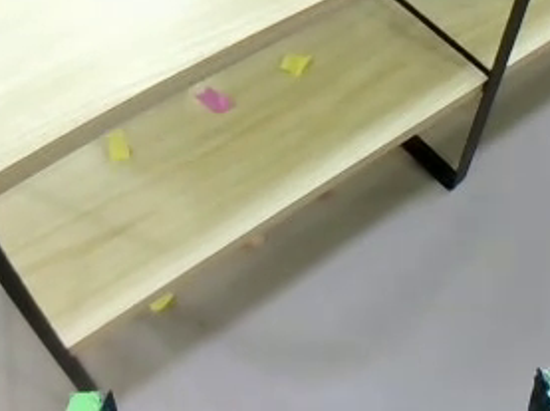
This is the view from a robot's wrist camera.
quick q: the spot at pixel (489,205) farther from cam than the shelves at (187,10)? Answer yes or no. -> yes
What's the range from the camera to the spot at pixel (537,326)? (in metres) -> 0.631 m
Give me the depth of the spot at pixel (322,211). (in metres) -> 0.699 m
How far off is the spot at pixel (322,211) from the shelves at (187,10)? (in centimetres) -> 36.7 cm
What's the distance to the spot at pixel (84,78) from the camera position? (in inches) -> 13.2 in
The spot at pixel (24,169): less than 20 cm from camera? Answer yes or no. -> no
